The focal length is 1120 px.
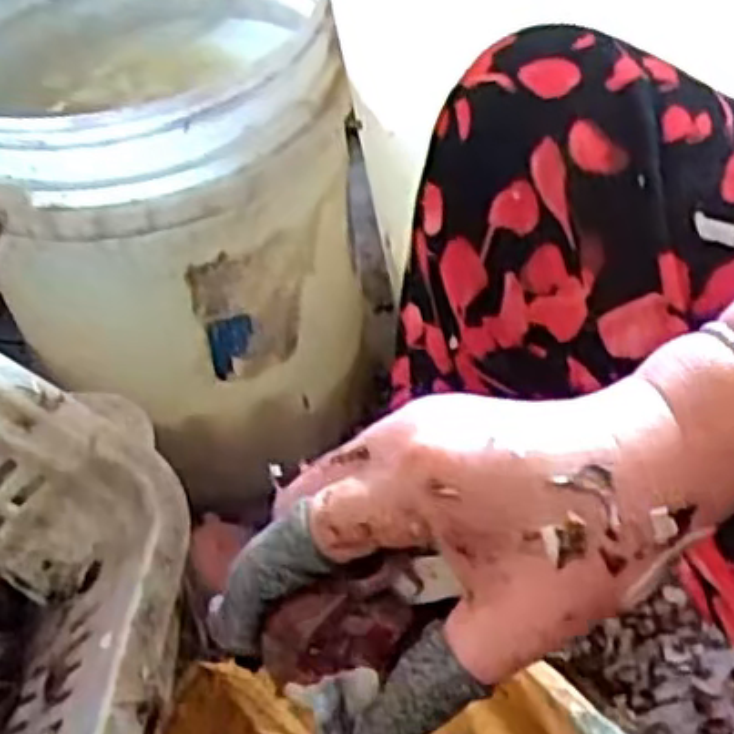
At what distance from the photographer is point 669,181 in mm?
428

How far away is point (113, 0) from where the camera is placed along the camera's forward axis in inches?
34.97

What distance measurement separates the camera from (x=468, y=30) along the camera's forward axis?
0.533 metres

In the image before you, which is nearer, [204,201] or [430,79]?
[430,79]

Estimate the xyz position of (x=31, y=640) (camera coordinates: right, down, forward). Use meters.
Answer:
(-0.155, 0.126, 0.514)

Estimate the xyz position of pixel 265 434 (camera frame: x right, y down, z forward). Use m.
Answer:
(-0.077, 0.051, 0.845)

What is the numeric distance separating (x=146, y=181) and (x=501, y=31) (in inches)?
9.82

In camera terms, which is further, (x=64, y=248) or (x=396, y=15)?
(x=64, y=248)

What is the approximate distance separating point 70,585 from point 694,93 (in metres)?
0.350

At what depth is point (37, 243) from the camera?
27.69 inches

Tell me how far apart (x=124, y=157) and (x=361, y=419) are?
1.171ft

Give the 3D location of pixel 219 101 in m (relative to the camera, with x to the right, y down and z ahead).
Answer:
(-0.088, -0.159, 0.669)

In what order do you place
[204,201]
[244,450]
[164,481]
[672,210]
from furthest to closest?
[244,450] → [204,201] → [164,481] → [672,210]

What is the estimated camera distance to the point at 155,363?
78.8 cm

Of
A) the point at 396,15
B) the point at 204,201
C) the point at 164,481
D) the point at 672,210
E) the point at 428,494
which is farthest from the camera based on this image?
the point at 204,201

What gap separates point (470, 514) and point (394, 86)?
0.385 m

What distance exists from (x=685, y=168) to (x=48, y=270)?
17.67 inches

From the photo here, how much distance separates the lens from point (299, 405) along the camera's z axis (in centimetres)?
83.5

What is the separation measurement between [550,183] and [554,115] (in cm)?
2.9

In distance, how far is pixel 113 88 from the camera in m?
0.856

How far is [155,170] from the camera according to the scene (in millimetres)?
671

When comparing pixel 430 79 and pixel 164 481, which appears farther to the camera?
pixel 430 79

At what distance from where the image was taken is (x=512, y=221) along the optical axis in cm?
47.5
